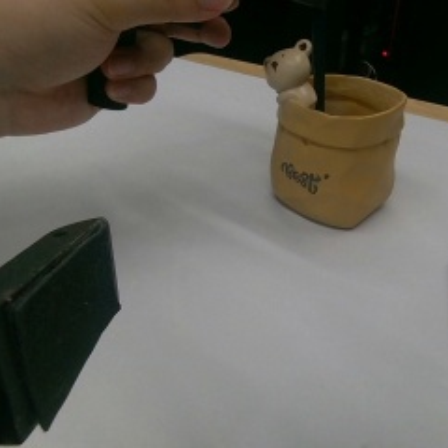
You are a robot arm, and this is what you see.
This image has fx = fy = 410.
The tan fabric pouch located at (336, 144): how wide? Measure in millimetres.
around 73 millimetres
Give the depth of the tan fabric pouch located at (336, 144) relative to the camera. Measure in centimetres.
around 22.8 centimetres
